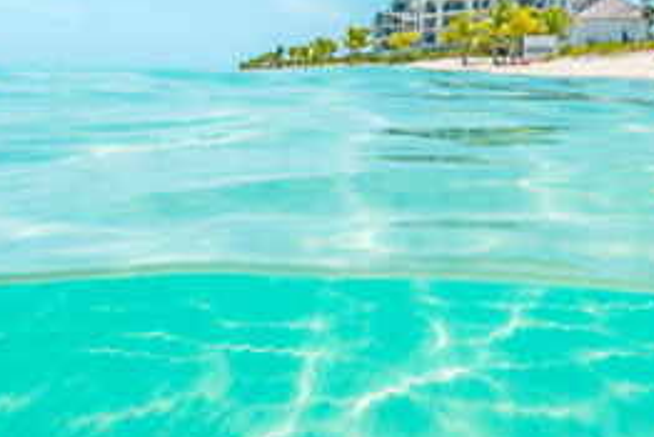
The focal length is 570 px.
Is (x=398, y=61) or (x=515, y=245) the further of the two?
(x=398, y=61)

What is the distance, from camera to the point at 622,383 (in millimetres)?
2517

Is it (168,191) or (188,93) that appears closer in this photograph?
(168,191)

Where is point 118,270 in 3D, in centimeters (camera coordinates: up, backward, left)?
(-29, -372, 123)

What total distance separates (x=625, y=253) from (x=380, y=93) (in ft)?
42.4

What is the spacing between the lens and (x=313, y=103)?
12.6 metres

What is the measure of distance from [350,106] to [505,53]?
43.4 metres

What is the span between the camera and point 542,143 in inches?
266

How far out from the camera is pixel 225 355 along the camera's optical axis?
118 inches

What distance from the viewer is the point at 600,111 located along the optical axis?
404 inches

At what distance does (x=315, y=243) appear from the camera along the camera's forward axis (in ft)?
12.7

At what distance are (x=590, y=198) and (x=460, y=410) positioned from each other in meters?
2.59

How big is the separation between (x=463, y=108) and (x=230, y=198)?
8164mm

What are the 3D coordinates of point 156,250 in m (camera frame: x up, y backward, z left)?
(-0.18, -3.87, 1.05)

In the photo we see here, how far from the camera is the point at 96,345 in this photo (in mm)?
3113

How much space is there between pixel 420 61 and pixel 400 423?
56151 mm

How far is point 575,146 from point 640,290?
370 centimetres

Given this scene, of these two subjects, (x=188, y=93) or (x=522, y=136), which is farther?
(x=188, y=93)

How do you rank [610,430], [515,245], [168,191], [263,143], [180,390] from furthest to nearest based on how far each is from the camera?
[263,143] > [168,191] > [515,245] > [180,390] > [610,430]

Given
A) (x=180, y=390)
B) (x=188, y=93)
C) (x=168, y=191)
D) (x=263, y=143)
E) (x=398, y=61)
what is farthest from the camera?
(x=398, y=61)

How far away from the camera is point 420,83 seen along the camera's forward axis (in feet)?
66.8

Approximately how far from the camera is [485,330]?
3.05 meters

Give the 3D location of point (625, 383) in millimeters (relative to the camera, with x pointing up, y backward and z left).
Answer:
(-742, -2515, -1369)
